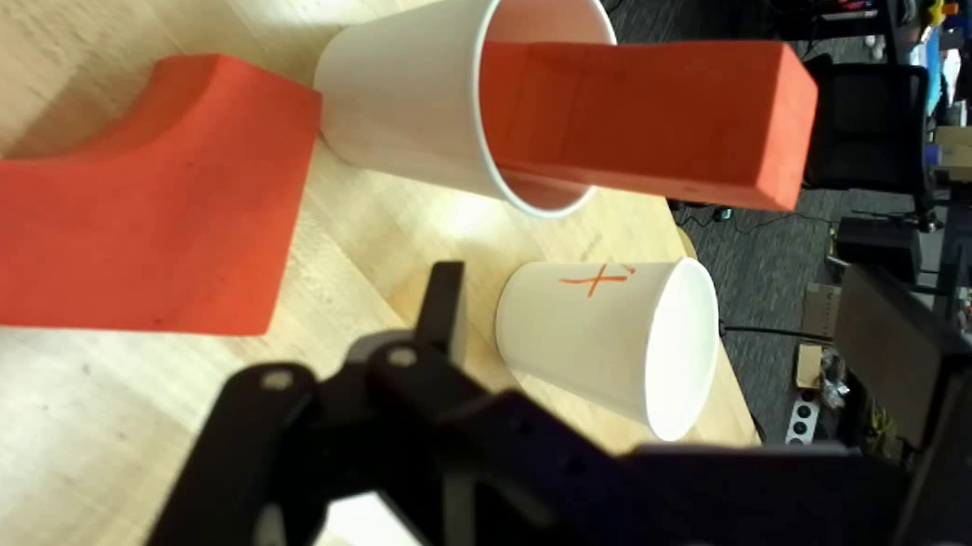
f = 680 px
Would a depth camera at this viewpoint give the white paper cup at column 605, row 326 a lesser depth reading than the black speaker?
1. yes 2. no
1
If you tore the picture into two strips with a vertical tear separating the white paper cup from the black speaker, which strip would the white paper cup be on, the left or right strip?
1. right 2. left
2
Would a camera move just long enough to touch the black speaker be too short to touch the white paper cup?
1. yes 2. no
2
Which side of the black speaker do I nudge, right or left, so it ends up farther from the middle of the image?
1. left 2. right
1
